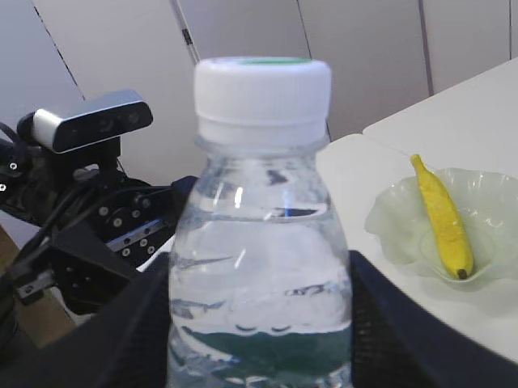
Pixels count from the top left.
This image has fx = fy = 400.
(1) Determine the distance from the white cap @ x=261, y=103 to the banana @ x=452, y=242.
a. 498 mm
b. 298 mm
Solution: a. 498 mm
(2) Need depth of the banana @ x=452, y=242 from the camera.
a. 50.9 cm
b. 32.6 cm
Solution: a. 50.9 cm
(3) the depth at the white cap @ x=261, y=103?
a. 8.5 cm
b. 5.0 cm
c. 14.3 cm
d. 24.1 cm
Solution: a. 8.5 cm
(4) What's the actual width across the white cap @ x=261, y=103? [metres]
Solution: 0.020 m
